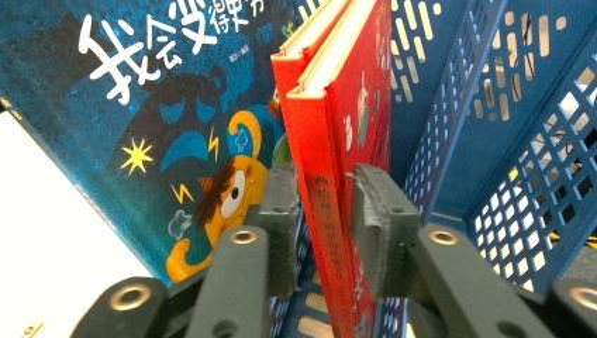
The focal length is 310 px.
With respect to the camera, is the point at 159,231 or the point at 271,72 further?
the point at 271,72

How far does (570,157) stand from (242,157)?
21.9 centimetres

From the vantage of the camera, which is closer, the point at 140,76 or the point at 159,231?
the point at 140,76

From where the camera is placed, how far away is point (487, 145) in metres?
0.29

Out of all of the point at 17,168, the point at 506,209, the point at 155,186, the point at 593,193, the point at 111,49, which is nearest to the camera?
the point at 111,49

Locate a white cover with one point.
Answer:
[48,268]

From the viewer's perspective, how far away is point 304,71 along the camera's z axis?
8.2cm

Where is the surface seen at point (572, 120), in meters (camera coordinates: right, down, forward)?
(0.187, -0.033, 0.207)

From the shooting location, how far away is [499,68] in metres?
0.24

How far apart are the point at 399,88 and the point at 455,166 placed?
0.10m

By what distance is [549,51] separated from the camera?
223 millimetres

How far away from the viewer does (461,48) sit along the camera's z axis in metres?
0.21

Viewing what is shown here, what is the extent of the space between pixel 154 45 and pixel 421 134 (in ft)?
0.79

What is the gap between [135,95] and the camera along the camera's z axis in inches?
5.36

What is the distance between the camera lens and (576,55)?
0.21 metres

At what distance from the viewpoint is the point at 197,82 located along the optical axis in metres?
0.17

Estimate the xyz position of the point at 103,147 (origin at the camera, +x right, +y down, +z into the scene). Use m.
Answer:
(-0.080, -0.009, 0.126)
